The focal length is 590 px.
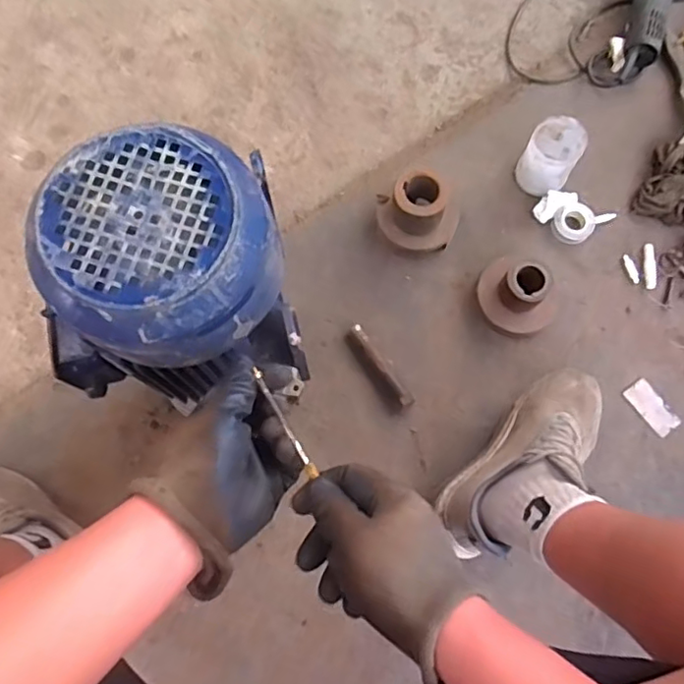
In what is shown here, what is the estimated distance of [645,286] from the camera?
918 millimetres

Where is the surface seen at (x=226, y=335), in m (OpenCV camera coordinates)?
(-0.092, -0.005, 0.475)

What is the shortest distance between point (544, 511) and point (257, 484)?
365 mm

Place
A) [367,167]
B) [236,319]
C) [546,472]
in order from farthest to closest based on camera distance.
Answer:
[367,167]
[546,472]
[236,319]

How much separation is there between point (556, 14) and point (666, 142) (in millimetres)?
325

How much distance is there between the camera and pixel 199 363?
505mm

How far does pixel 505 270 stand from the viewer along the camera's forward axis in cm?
87.2

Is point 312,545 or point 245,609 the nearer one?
point 312,545

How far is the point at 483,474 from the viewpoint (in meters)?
0.748

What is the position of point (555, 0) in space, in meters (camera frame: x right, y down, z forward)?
(0.395, -0.630, 1.097)

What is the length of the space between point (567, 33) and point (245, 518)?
1.047 m

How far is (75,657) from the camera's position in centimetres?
32.3

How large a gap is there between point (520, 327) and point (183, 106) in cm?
67.3

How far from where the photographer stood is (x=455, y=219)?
0.915 metres

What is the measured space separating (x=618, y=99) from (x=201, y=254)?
881mm

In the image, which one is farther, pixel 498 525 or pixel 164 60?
pixel 164 60

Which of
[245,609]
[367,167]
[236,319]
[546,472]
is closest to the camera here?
[236,319]

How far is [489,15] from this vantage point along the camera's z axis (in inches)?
42.56

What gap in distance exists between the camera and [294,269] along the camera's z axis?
3.015ft

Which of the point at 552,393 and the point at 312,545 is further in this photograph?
the point at 552,393

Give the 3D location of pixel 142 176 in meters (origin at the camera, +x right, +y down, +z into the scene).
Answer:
(-0.153, -0.126, 0.453)

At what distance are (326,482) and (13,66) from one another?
3.409 feet

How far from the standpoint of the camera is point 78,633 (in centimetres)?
32.6
